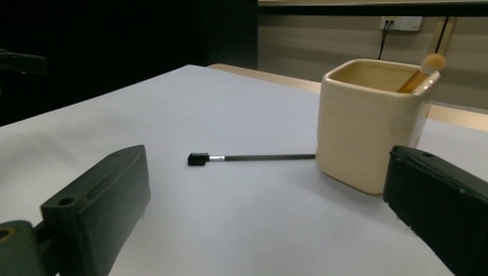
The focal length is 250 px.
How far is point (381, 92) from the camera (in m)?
0.193
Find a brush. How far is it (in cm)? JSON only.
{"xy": [434, 60], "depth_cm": 16.5}
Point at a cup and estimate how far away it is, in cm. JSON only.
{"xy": [372, 117], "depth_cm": 20.5}
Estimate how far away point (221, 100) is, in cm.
48.0
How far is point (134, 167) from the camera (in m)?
0.079
